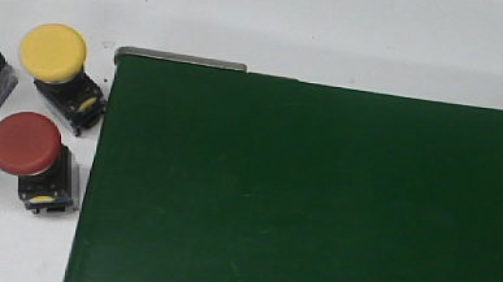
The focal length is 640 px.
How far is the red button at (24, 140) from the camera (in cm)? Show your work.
True span: about 3.7 cm
Edge pixels: (24, 112), (24, 174)
Span in the image = 174 - 112 = 62 px
Distance from the camera = focal length * true span / span in the image = 640 * 3.7 / 62 = 38.2 cm
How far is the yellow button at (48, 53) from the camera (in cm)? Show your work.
True span: about 3.6 cm
Edge pixels: (20, 53), (85, 53)
Span in the image = 85 - 20 = 65 px
Distance from the camera = focal length * true span / span in the image = 640 * 3.6 / 65 = 35.4 cm
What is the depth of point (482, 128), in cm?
40.0
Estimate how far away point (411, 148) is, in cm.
38.9
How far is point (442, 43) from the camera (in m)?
0.504
